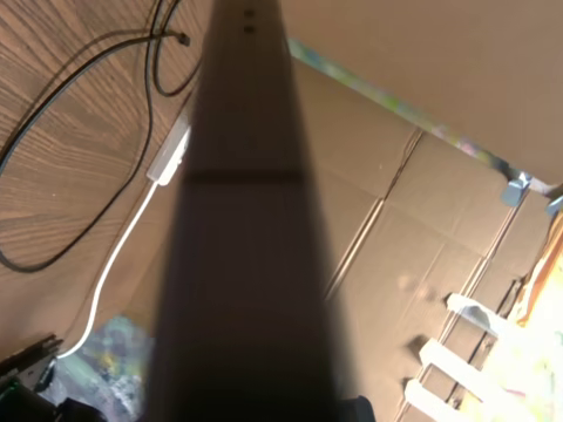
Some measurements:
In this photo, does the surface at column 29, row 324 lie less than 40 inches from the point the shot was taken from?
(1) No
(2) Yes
(2)
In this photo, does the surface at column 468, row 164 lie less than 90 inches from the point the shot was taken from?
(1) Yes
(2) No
(1)
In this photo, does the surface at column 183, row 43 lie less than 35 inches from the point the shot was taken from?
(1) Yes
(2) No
(1)
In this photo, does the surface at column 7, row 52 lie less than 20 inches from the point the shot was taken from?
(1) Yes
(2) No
(1)
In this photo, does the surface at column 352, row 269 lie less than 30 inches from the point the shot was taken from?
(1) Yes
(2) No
(2)
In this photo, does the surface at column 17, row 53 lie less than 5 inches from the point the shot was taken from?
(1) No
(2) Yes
(1)
